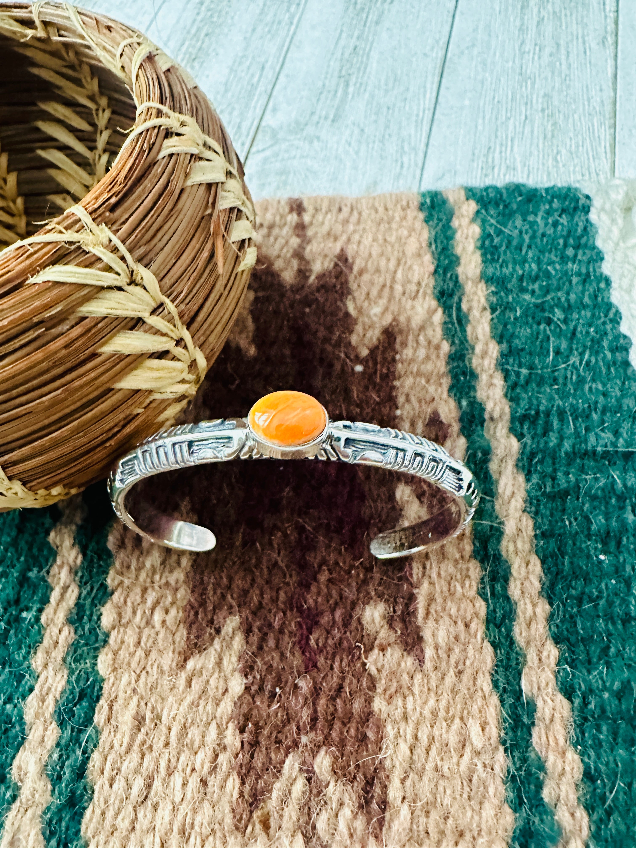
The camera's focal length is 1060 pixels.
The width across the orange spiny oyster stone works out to 13 mm.
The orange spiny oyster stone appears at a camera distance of 175 mm.
